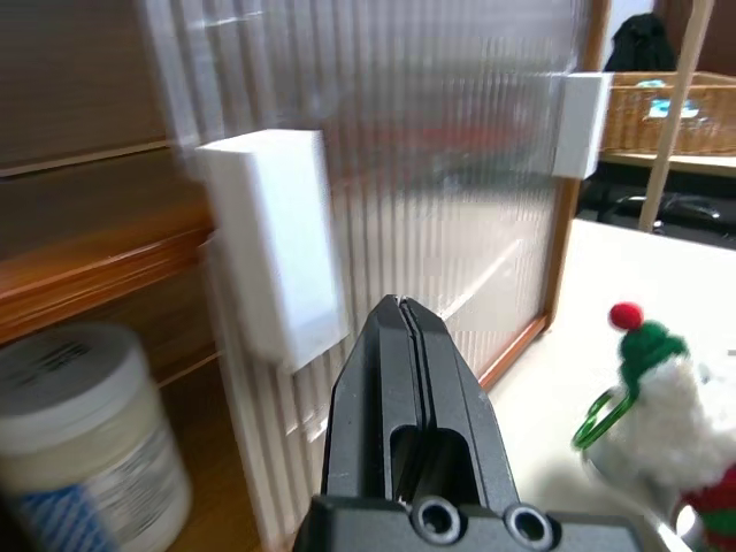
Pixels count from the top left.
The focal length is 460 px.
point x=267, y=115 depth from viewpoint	12cm.
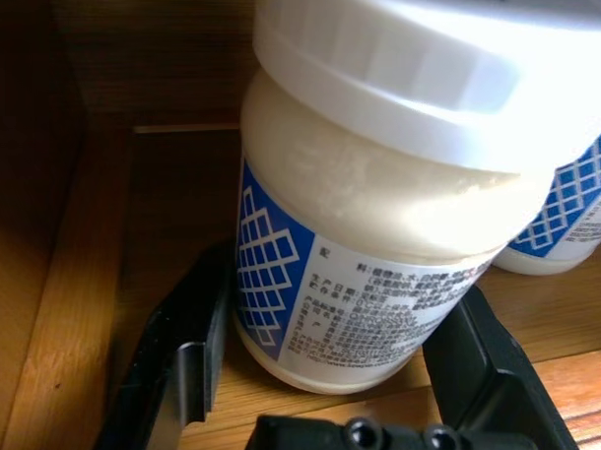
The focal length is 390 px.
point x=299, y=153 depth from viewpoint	6cm.
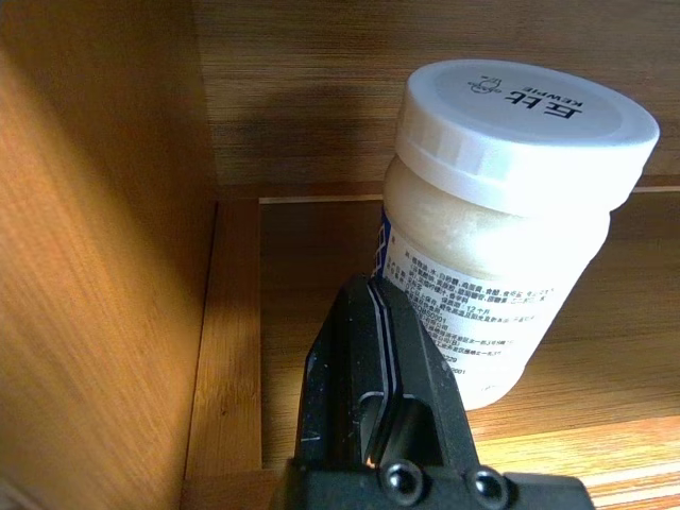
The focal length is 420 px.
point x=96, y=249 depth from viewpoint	7cm.
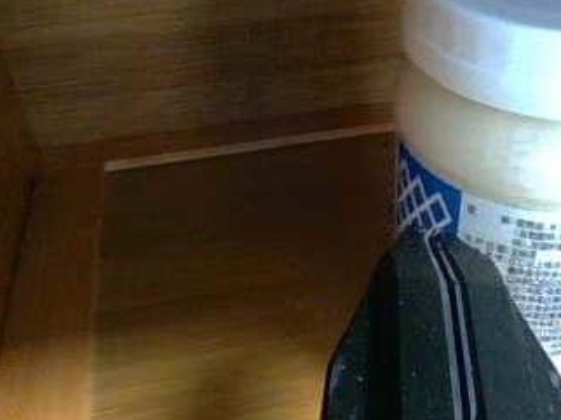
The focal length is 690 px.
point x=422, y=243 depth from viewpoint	10cm.
